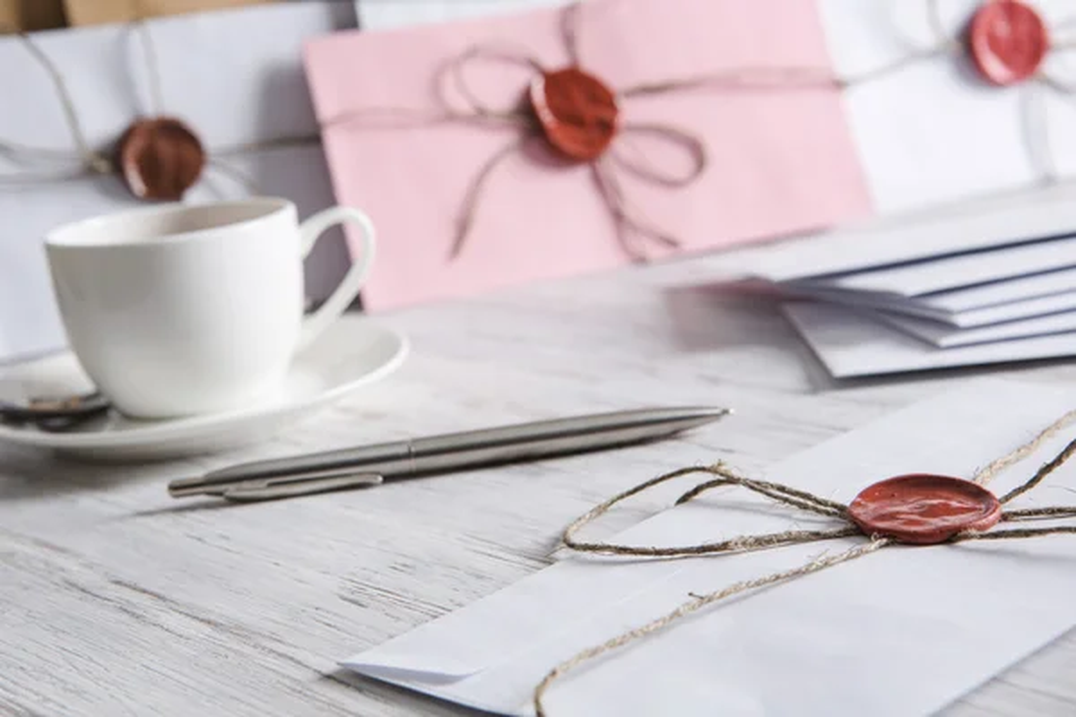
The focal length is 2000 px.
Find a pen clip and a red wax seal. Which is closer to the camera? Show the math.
Pen clip: at (296, 486), depth: about 46.7 cm
Red wax seal: at (924, 508), depth: about 40.0 cm
Comparison: 40.0 < 46.7
Answer: red wax seal
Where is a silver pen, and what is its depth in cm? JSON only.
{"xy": [438, 456], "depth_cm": 46.8}
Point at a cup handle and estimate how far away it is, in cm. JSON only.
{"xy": [352, 275], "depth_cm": 55.6}
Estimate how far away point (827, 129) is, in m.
0.71
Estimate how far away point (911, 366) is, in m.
0.50
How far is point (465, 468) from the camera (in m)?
0.47
